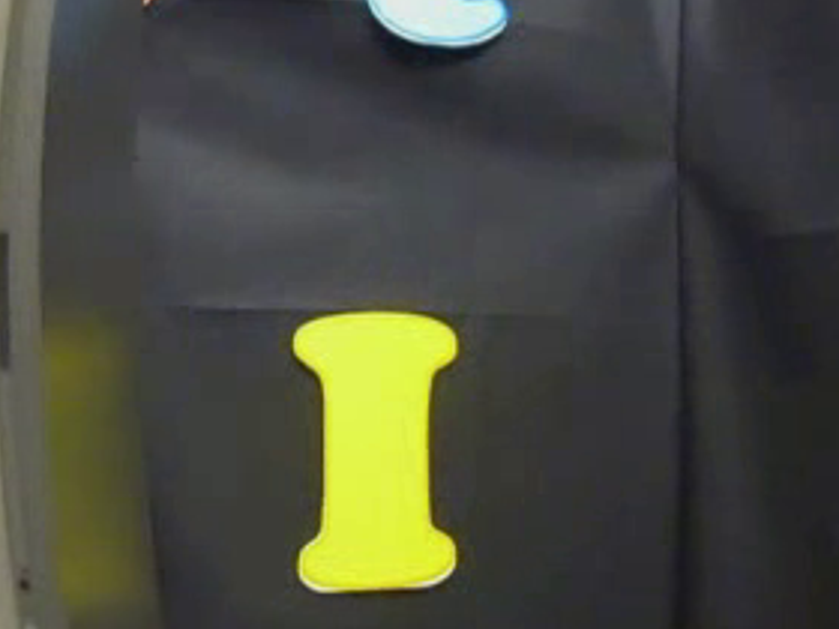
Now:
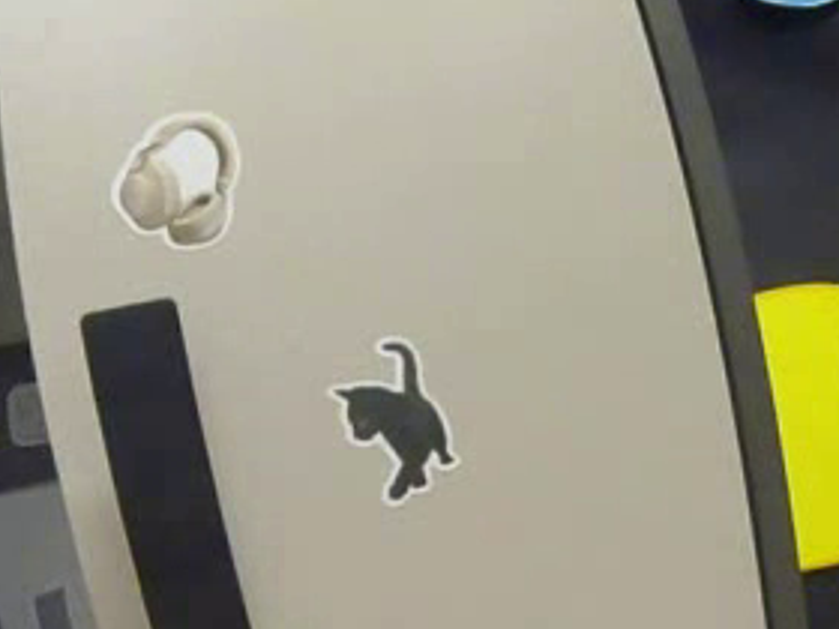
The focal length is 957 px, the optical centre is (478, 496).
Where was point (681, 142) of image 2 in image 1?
[10, 130]
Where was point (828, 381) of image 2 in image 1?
[392, 409]
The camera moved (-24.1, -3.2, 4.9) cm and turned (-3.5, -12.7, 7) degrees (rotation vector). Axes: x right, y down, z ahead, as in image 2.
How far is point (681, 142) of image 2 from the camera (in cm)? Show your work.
In image 1: (10, 130)
Lens distortion: too large to triangulate
Depth by eye ≈ 36.5 cm
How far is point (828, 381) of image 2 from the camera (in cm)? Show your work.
In image 1: (392, 409)
Lens distortion: too large to triangulate
Depth by eye ≈ 89.3 cm
